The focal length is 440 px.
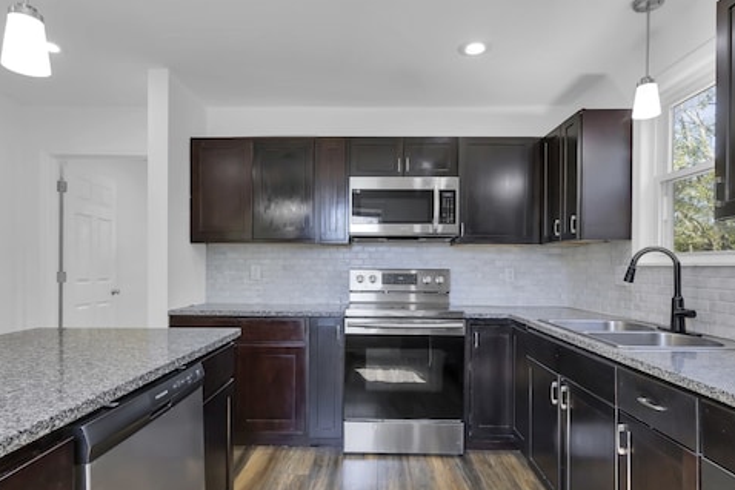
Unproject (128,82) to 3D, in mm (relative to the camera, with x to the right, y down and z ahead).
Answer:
(-1625, -1099, 3033)

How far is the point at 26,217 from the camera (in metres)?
3.44

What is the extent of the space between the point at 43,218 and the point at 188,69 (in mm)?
1808

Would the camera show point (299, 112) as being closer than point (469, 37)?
No

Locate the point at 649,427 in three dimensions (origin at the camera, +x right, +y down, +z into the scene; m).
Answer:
(0.92, 0.60, 1.41)

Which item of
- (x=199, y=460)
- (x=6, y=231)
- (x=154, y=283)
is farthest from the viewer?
(x=6, y=231)

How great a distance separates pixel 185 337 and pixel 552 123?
10.1 feet

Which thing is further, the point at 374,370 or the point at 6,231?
the point at 6,231

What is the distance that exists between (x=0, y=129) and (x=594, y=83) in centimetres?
426

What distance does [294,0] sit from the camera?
2.10 meters

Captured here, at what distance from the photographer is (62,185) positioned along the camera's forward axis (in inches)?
141

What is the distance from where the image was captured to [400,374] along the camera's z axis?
2790mm

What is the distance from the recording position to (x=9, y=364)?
1254 millimetres

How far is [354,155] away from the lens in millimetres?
3207

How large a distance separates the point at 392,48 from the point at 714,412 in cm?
222

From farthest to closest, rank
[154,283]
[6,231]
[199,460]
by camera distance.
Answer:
[6,231], [154,283], [199,460]

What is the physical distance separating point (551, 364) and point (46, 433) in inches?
82.3

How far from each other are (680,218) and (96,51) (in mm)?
3389

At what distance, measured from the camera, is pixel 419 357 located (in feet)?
9.14

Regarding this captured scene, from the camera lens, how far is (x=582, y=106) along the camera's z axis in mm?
3275

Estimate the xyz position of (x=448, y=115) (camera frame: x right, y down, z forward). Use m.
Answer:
(0.63, -1.00, 3.50)

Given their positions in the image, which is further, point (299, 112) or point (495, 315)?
point (299, 112)

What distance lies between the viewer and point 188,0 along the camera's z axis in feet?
6.92
